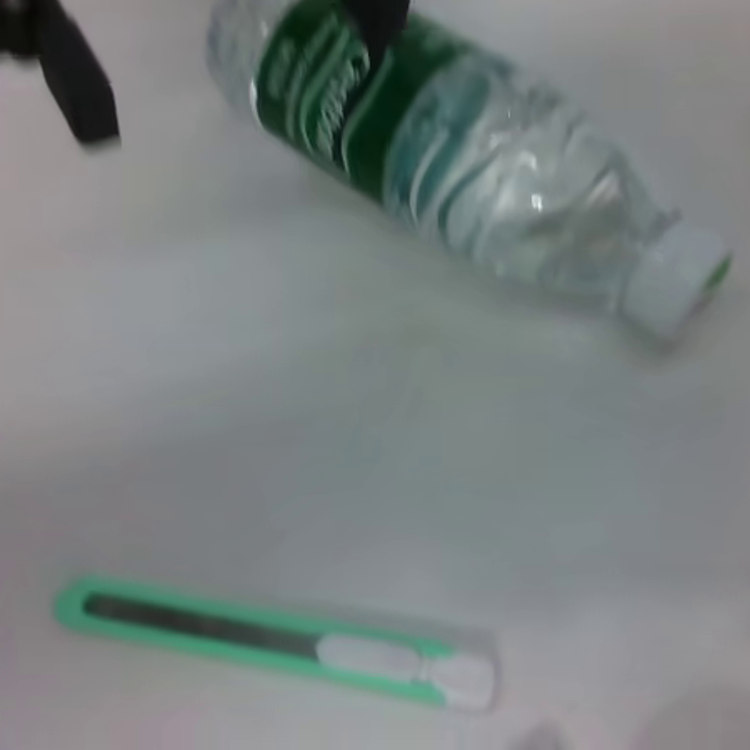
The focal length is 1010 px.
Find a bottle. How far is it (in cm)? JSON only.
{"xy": [469, 149], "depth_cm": 28.5}
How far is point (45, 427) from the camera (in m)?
0.321
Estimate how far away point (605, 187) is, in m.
0.283
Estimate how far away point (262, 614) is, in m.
0.282
